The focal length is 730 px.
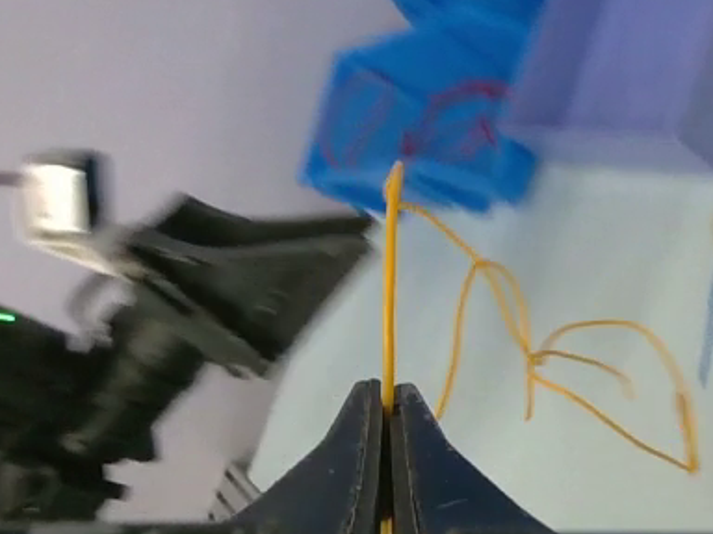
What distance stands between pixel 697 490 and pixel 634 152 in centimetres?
23.5

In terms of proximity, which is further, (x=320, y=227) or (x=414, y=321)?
(x=414, y=321)

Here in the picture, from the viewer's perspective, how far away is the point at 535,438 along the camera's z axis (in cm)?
55.2

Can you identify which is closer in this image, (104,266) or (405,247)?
(104,266)

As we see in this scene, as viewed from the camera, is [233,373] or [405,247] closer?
[233,373]

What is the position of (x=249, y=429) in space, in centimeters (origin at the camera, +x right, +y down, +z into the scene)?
(-13.5, 20.8, 92.5)

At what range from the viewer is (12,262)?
0.747 meters

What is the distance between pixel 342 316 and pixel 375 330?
6.9cm

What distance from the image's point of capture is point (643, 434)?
1.574 ft

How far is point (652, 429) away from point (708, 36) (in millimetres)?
257

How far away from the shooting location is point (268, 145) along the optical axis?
33.86 inches

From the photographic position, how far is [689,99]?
0.452 m

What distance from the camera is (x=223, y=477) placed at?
923 mm

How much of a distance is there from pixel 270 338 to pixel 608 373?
27.3cm

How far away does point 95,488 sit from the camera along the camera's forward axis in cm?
41.9

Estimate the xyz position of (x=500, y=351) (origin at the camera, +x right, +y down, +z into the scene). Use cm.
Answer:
(12.3, 7.2, 61.1)

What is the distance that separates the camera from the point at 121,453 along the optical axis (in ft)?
1.389

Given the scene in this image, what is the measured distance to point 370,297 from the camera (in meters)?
0.789

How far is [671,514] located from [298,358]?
1.657ft

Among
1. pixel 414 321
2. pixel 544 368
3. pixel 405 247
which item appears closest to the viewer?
pixel 544 368

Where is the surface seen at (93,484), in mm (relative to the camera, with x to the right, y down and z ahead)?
(-152, 127, 422)

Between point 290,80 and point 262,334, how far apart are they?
547mm

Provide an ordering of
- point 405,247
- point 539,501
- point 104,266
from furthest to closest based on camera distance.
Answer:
1. point 405,247
2. point 539,501
3. point 104,266
